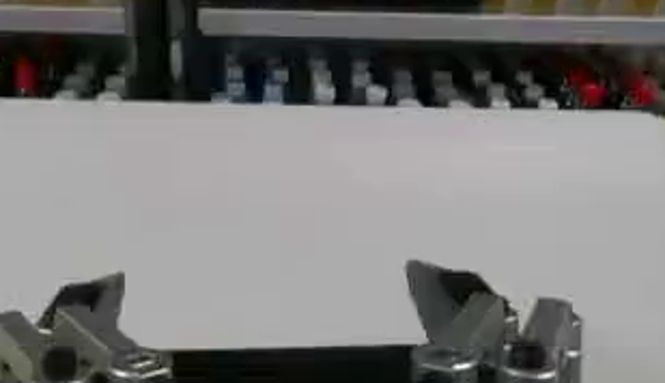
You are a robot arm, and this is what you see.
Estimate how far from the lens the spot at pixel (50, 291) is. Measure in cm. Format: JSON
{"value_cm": 37.3}
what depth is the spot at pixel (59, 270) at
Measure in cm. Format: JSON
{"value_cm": 38.8}
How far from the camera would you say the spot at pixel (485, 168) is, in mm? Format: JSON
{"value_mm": 532}
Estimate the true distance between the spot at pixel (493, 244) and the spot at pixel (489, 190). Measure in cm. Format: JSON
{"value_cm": 6.5}
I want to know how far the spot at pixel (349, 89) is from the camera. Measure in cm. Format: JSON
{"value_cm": 118.3}
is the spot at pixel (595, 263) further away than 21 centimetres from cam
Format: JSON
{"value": true}
